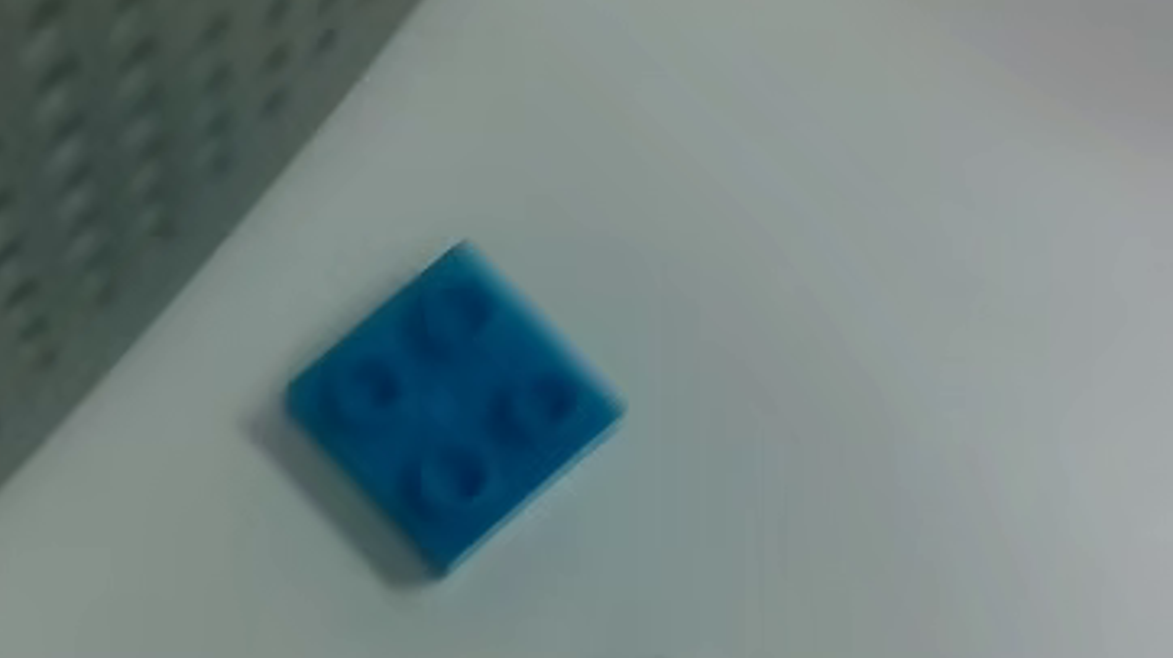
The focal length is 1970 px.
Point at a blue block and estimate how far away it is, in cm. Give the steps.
Pixel: (452, 403)
Edge pixels: (362, 488), (543, 321)
Span in pixels = √((543 − 362)² + (488 − 321)²) = 246 px
Real span ≈ 3.2 cm
Distance = focal length × real span / span in pixels = 1970 × 3.2 / 246 = 25.6 cm
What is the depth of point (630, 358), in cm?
26.1
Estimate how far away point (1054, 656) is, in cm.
25.5
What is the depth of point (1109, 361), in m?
0.26
